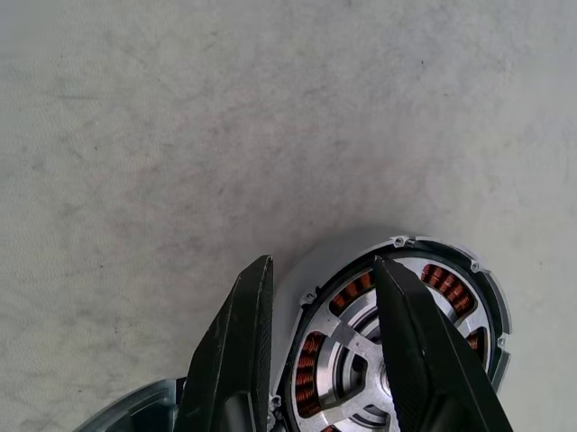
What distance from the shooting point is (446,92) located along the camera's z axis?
15.3 centimetres

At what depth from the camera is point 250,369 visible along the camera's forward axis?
6.3 cm

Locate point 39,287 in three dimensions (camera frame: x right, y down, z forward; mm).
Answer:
(-79, 23, 113)

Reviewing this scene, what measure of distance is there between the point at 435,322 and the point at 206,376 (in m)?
0.04

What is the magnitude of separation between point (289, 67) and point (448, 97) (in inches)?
2.86

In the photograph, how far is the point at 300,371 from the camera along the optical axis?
0.349 feet

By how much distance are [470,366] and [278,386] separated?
60 mm

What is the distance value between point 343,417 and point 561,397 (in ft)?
0.54

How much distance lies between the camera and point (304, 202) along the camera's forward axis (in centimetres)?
13.7

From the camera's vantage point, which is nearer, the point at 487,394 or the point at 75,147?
the point at 487,394

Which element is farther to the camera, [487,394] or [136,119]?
[136,119]

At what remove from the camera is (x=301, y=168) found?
0.14m

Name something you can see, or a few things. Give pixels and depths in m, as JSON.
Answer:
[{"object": "grey table", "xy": [224, 108], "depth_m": 0.126}, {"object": "spoked rotor", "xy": [348, 355], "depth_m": 0.107}, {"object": "motor housing", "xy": [362, 340], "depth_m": 0.105}]

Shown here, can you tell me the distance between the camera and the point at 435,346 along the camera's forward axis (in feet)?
0.22

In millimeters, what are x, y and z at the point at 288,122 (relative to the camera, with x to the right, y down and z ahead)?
(2, -34, 133)

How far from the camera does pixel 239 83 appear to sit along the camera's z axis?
12.7cm

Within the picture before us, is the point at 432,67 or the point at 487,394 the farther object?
the point at 432,67

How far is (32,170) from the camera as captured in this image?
11.1cm
